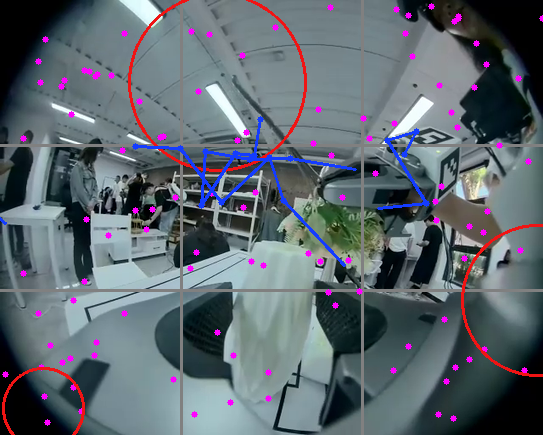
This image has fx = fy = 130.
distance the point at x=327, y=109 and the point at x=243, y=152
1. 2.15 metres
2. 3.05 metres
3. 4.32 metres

1

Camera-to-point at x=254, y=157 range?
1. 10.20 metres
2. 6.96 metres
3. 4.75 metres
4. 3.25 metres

4

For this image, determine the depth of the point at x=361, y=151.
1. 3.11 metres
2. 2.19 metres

2

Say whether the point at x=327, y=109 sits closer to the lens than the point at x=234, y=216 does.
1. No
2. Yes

2

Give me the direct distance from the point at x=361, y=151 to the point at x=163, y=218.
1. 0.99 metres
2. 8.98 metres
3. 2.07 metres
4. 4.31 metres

4

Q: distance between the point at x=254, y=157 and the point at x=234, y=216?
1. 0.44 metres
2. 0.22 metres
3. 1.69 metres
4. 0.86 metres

3

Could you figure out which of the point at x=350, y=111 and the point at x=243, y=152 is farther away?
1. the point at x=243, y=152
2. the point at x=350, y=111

1

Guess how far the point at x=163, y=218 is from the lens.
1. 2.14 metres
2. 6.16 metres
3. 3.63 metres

1

